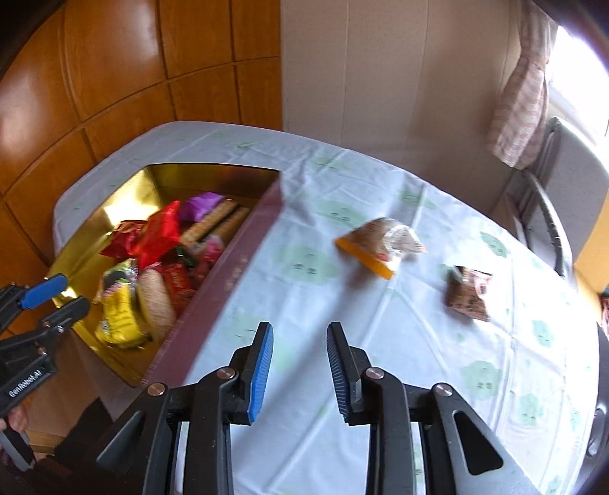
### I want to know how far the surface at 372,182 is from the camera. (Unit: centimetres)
34.4 cm

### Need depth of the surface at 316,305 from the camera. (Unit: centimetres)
21.9 cm

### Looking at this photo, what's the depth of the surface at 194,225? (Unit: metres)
0.266 m

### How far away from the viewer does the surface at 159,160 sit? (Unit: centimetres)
43.4 cm

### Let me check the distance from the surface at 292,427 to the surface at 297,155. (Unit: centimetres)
40.8 cm

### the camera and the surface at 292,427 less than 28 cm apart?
Yes

